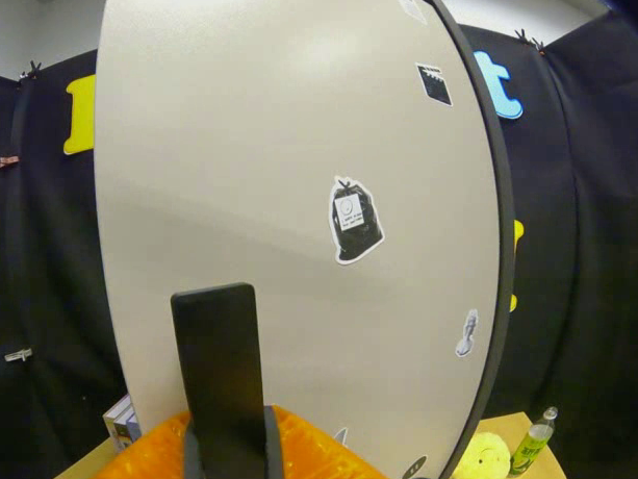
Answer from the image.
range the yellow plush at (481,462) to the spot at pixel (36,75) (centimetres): 163
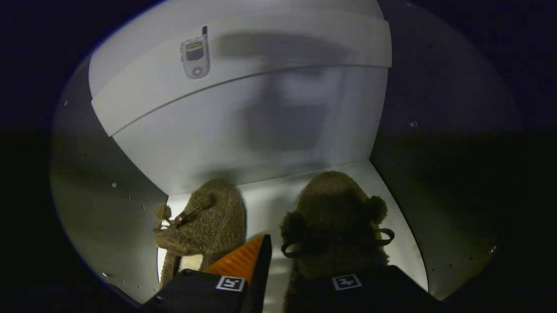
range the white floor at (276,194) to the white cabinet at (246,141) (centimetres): 9
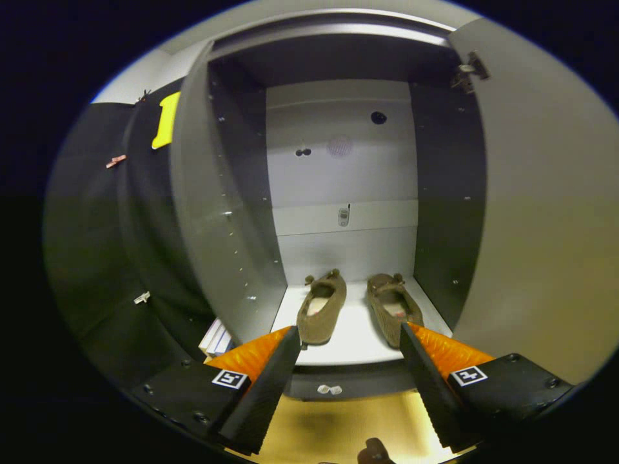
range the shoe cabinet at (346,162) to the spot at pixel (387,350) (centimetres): 45
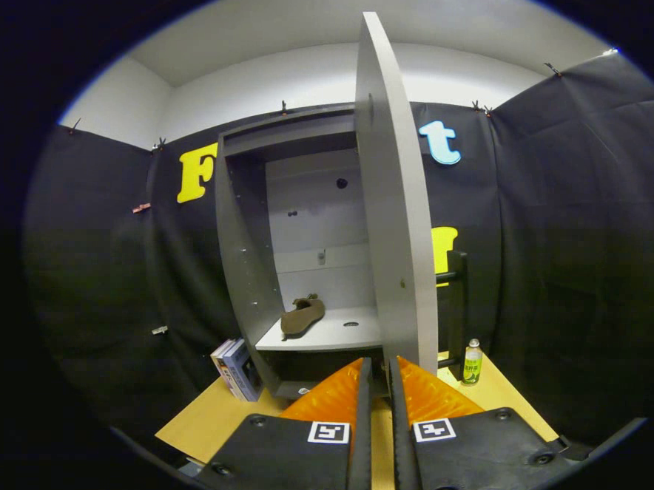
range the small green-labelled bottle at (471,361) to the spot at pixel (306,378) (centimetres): 51
